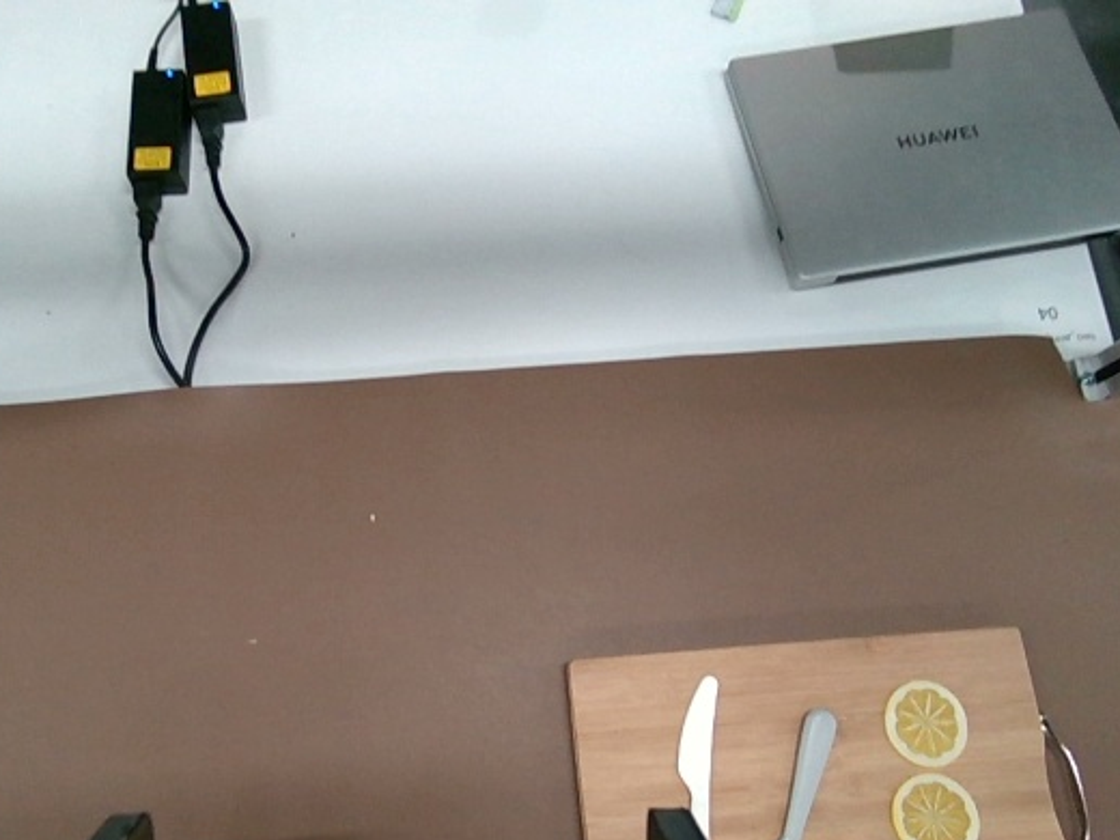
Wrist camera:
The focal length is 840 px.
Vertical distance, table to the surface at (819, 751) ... 2 cm
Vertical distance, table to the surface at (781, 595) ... 0 cm
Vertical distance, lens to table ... 61 cm
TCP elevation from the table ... 44 cm
